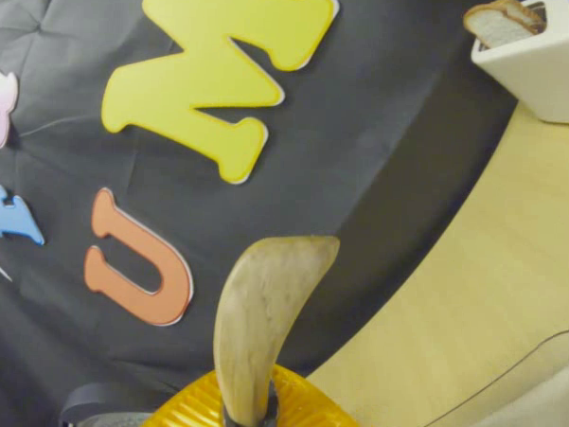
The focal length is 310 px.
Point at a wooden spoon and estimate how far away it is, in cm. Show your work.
Pixel: (264, 308)
Edge pixels: (218, 301), (288, 332)
Apparent size = √((288 - 218)² + (332 - 301)²) = 77 px
Actual size ≈ 2.4 cm
Distance = focal length · actual size / apparent size = 310 · 2.4 / 77 = 9.7 cm
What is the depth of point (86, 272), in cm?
70.8
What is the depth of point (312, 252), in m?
0.095
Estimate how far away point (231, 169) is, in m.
0.479
